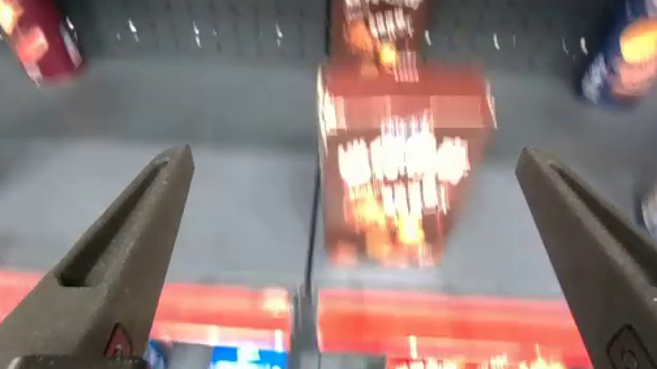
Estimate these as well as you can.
The brown biscuit box at column 402, row 161 lies at a distance from the spot at pixel column 490, row 180 of about 182 mm.
The depth of the spot at pixel column 54, row 201 is 374 mm.
Of the spot at pixel column 475, row 46 and the brown biscuit box at column 402, row 161, the camera is farther from the spot at pixel column 475, row 46.
